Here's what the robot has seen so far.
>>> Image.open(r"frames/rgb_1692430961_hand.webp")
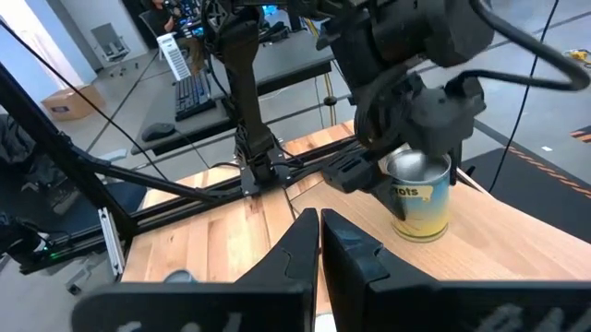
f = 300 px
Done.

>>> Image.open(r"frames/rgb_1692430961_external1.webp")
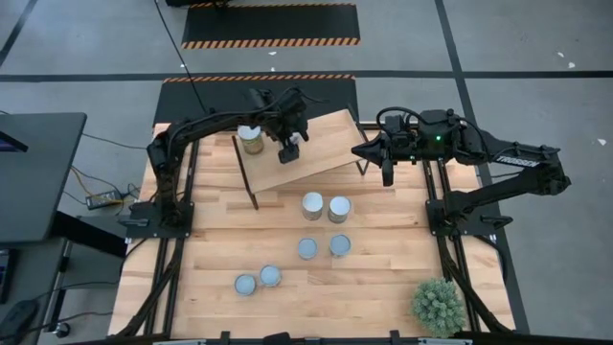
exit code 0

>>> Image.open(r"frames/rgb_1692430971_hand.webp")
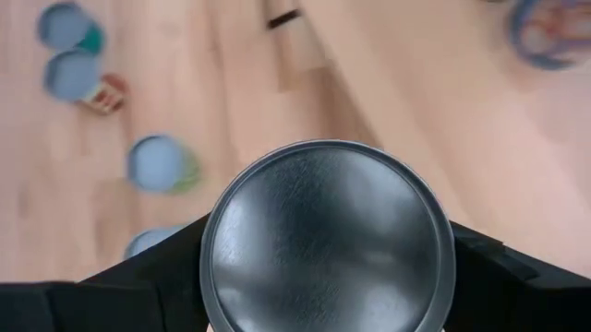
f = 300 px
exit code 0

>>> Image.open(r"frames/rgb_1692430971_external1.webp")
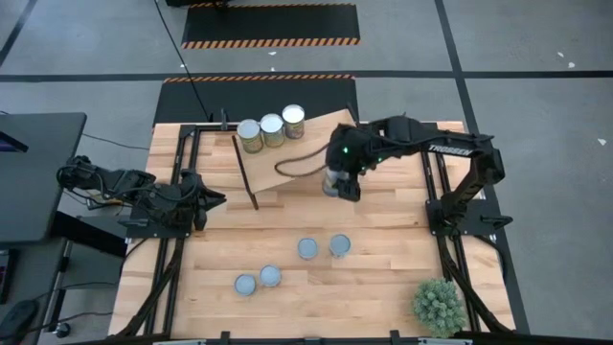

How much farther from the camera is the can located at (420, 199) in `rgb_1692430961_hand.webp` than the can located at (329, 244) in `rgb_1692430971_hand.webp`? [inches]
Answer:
9.4
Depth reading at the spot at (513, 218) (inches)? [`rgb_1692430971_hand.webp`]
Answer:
8.8
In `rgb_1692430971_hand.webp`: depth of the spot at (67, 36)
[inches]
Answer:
14.6
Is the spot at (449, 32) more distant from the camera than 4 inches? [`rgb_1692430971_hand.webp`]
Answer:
Yes
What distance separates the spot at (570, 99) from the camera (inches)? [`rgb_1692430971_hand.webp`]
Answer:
9.2
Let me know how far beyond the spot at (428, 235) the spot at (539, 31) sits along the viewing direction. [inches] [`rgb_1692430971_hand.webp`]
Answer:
5.3
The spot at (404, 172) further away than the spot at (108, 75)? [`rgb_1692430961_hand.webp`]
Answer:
No
